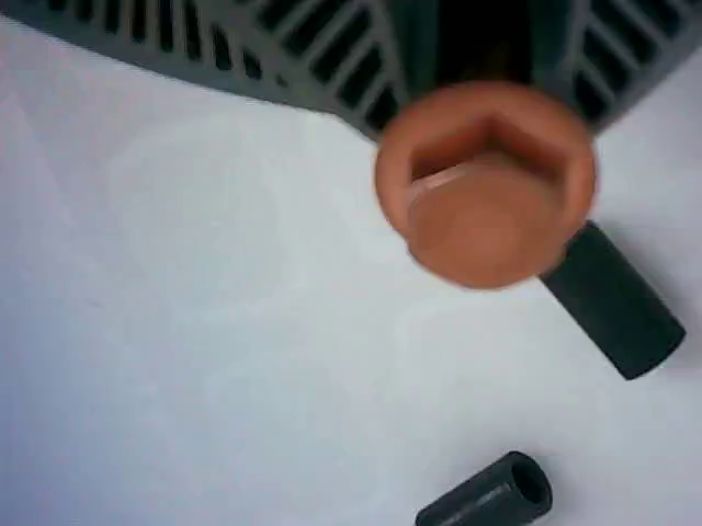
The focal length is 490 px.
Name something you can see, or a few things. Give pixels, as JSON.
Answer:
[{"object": "loose black sleeve", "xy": [488, 499]}]

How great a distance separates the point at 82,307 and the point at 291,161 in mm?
119

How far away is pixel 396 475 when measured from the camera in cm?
21.9

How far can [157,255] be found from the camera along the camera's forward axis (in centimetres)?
23.1

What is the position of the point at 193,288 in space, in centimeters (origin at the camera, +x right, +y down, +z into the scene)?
(-7.3, 1.1, 23.0)

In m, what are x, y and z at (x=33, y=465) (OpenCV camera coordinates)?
(-0.120, 0.076, 0.188)

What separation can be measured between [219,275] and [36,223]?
8.4cm

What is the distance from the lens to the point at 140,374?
0.690 feet

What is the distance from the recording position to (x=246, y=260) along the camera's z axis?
0.793 feet

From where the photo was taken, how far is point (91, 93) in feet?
0.83

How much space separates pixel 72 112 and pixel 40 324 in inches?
4.31

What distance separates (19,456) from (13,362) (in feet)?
0.12

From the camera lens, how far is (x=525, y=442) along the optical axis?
0.24 metres

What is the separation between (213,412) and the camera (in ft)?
0.69

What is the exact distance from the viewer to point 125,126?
25.1cm
